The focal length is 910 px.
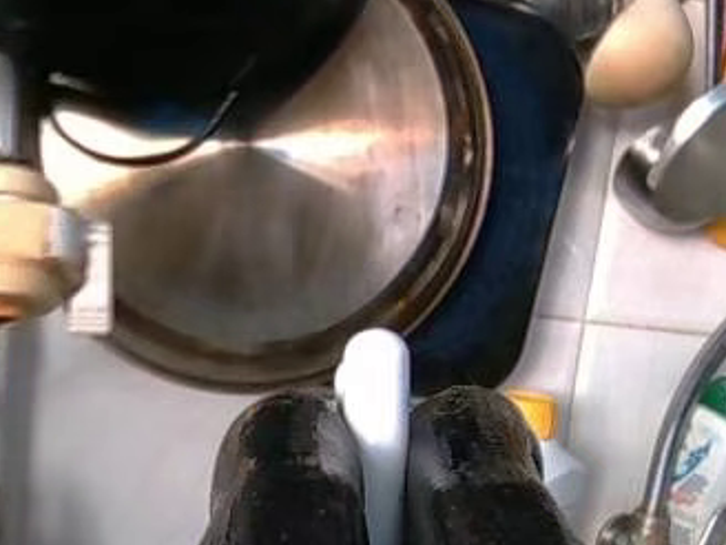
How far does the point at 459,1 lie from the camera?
0.533 m

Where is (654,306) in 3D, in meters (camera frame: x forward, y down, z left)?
(0.689, 0.027, -0.218)

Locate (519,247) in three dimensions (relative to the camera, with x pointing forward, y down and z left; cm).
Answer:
(57.1, -1.5, -9.6)

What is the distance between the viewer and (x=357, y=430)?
0.092 meters

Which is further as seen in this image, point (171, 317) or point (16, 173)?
point (171, 317)

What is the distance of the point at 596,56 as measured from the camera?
570 millimetres

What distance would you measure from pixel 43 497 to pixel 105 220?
180 millimetres

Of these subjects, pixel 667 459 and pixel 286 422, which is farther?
pixel 667 459

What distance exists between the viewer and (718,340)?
637 mm

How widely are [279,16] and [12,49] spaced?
117 mm

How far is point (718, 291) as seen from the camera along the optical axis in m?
0.709

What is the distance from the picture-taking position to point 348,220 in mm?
489

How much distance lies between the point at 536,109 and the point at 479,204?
0.074 meters

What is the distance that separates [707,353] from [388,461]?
0.606m

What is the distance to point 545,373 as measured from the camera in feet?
2.152

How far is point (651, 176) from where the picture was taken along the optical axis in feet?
1.992

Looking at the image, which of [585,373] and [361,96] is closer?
[361,96]

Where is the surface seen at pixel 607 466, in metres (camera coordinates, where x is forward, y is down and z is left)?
(0.687, 0.149, -0.186)

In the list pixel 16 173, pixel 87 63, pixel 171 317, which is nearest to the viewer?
pixel 16 173

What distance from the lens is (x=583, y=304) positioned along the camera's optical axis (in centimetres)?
66.4

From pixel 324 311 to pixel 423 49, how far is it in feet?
0.487

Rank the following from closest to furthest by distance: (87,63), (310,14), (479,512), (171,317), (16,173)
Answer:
(479,512) → (16,173) → (87,63) → (310,14) → (171,317)

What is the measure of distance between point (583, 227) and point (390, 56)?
0.777 ft
